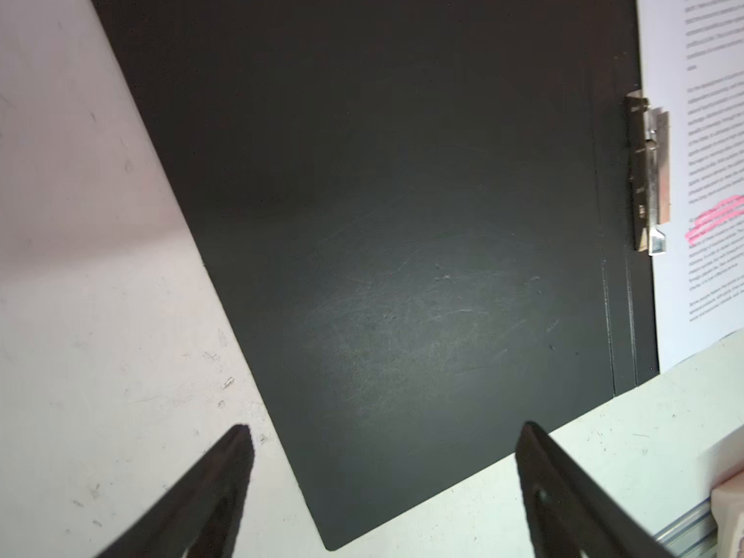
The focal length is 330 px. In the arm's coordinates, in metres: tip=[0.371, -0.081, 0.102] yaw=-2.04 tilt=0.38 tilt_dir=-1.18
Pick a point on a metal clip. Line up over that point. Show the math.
Metal clip: at (646, 118)
Where the gripper would land: (332, 329)
Offset right in the picture ≈ 0.200 m
Offset up in the picture ≈ 0.114 m
Picture right, in the arm's axes = (cos(yaw), sin(yaw)) = (cos(-2.04), sin(-2.04)) = (-0.452, -0.892)
Picture up, in the arm's axes = (-sin(yaw), cos(yaw)) = (0.892, -0.452)
Move = offset right × picture right + offset up × picture up = 0.200 × (-0.452, -0.892) + 0.114 × (0.892, -0.452) = (0.011, -0.230) m
Target = tip + move = (0.371, -0.081) + (0.011, -0.230) = (0.382, -0.311) m
Distance to move = √(0.011² + (-0.230)²) = 0.230 m
Lined up before moving (within 0.02 m)? 0.230 ≥ 0.02, so no
